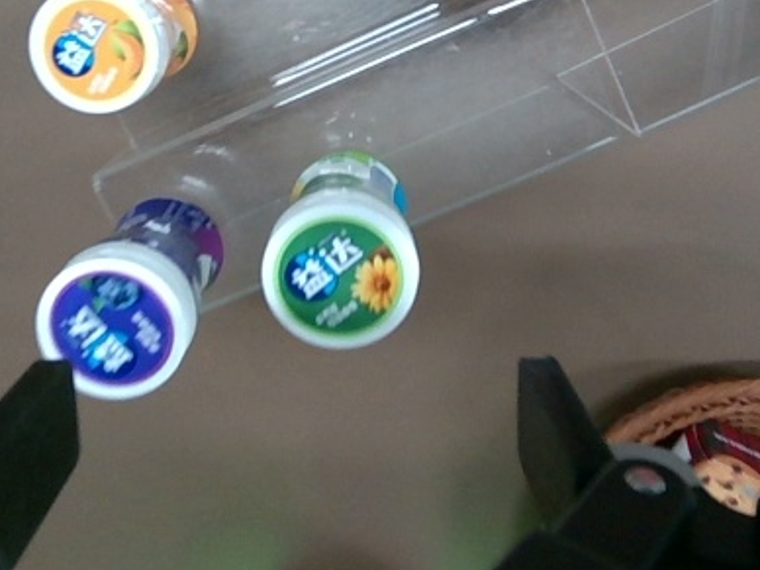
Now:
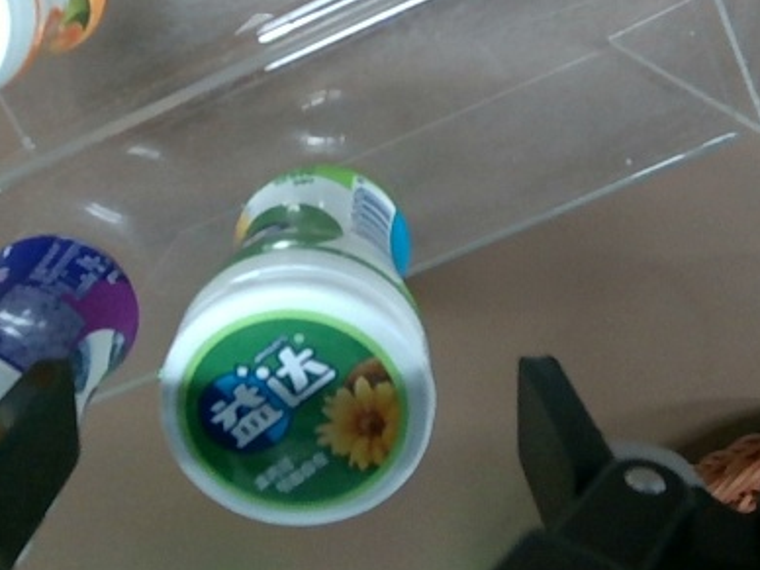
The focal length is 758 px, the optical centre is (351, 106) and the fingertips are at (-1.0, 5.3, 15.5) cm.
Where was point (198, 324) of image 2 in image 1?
[285, 227]
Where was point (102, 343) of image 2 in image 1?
[206, 264]
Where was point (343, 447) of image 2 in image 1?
[366, 298]
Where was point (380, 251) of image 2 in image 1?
[387, 197]
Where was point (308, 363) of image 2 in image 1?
[348, 247]
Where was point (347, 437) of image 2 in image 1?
[369, 292]
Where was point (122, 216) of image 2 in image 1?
[214, 186]
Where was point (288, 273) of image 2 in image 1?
[336, 198]
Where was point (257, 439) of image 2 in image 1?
[317, 293]
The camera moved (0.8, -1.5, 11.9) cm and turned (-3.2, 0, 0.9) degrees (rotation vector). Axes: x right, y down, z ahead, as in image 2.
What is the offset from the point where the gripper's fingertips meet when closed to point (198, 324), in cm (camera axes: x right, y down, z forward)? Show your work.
Match in image 1: (285, 227)
Lens distortion: small
With the camera's turn undone = (285, 227) rotated by (3.2, 0, -0.9) degrees = (287, 185)
Shift in y = 185 - 324 = -139 px
Pixels from centre = 185 - 106 = 79 px
Depth = (focal length · move down - pixels from centre · move ahead) / shift = (758 · (-1.5) - 79 · 11.9) / (-139) = (-1137 - 940.1) / (-139) = -2077.1 / (-139) = 14.9 cm
Right of the camera = (x - centre x) · depth / focal length = (198 - 351) · 14.9 / 758 = -3.0 cm
Down from the camera = (y - centre y) · depth / focal length = (324 - 106) · 14.9 / 758 = 4.3 cm
Offset = (right, down, depth) - fingertips = (-3.0, 4.3, 14.9) - (-1.0, 5.3, 15.5) = (-2.0, -1.0, -0.6) cm
Between the fingers? maybe
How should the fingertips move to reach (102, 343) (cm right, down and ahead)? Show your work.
Match in image 1: (206, 264)
Lens distortion: small
With the camera's turn undone = (206, 264) rotated by (3.2, 0, -0.9) degrees = (210, 223)
Shift in y = 223 - 343 = -120 px
Pixels from centre = 223 - 106 = 117 px
Depth = (focal length · move down - pixels from centre · move ahead) / shift = (758 · (-1.5) - 117 · 11.9) / (-120) = (-1137 - 1392.3) / (-120) = -2529.3 / (-120) = 21.1 cm
Right of the camera = (x - centre x) · depth / focal length = (102 - 351) · 21.1 / 758 = -6.9 cm
Down from the camera = (y - centre y) · depth / focal length = (343 - 106) · 21.1 / 758 = 6.6 cm
Offset = (right, down, depth) - fingertips = (-6.9, 6.6, 21.1) - (-1.0, 5.3, 15.5) = (-5.9, 1.3, 5.6) cm
Between the fingers? no
